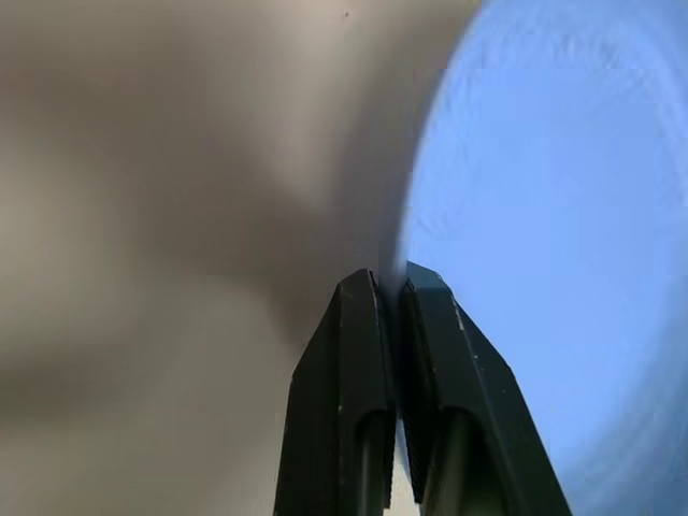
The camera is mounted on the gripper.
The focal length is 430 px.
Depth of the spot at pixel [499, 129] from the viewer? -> I'd estimate 12.1cm.
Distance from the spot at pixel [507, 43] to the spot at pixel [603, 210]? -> Straight line: 7.3cm.
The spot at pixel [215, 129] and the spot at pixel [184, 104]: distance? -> 0.9cm or so.
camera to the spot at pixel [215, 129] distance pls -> The camera is 10.4cm from the spot at pixel [215, 129].
